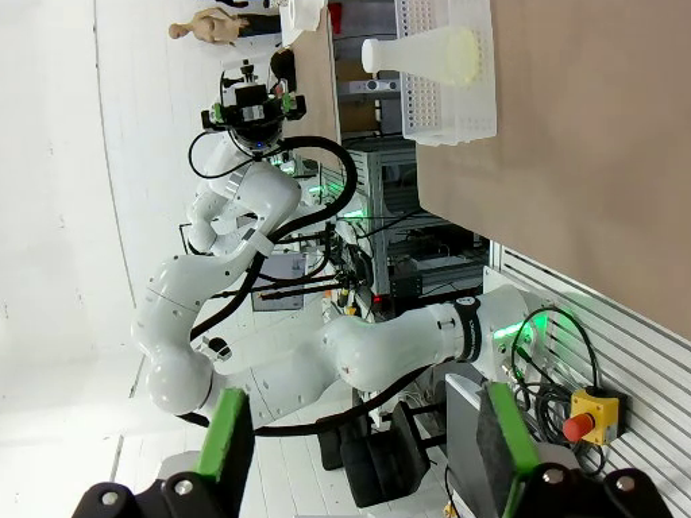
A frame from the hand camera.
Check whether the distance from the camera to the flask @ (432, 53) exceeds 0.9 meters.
no
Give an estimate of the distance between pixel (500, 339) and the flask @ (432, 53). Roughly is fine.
The distance separating pixel (500, 339) and the flask @ (432, 53) is roughly 0.5 meters.
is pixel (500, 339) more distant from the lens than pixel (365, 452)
no
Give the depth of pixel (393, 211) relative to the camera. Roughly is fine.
The range from the camera to pixel (393, 211) is 2.2 meters.
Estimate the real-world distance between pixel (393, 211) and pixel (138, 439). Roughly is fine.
In the real scene, pixel (393, 211) and pixel (138, 439) are separated by 2.3 meters, point to point.
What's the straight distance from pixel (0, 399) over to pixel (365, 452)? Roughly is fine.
A string stretched from pixel (0, 399) to pixel (365, 452) would measure 3.0 meters.
